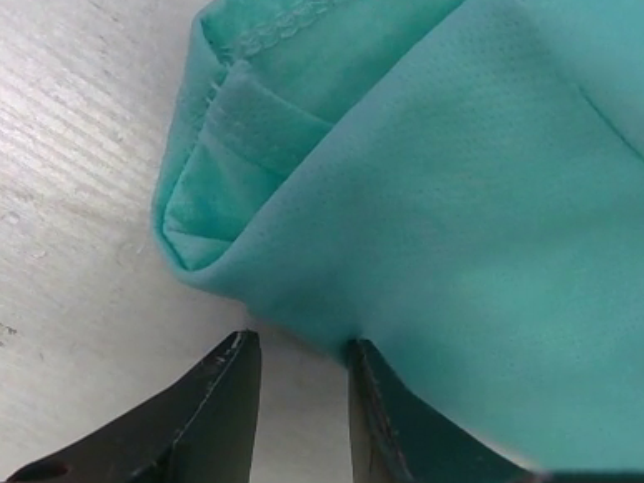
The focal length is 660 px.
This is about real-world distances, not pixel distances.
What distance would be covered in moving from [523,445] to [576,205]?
0.211ft

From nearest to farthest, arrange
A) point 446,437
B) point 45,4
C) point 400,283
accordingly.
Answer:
point 446,437, point 45,4, point 400,283

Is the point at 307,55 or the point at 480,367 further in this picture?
the point at 480,367

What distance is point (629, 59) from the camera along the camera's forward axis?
132 mm

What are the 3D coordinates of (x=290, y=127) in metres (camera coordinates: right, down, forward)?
(-0.006, -0.023, 0.132)

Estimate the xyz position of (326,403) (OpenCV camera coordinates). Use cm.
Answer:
(0.1, 4.0, 15.9)

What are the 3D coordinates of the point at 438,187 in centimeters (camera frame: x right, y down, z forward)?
(2.4, -1.1, 13.7)

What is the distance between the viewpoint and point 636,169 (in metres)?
0.142

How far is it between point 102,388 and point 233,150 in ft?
0.212

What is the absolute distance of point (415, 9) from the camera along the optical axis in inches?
5.08

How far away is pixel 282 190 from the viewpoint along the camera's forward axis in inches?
5.19

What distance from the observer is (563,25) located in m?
0.126

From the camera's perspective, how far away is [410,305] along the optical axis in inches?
5.82

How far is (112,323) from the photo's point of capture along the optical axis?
0.145 metres

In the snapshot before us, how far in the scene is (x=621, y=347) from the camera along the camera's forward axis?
0.520ft

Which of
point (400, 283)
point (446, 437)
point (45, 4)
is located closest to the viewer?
point (446, 437)

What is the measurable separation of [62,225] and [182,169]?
0.028 meters

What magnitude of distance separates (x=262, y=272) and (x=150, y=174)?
0.100 ft

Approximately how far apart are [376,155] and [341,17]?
2.7cm

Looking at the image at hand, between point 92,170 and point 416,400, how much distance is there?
0.079 metres

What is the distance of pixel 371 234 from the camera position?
13.9 centimetres

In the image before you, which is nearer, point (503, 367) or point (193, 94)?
point (193, 94)

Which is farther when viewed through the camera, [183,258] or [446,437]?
[183,258]
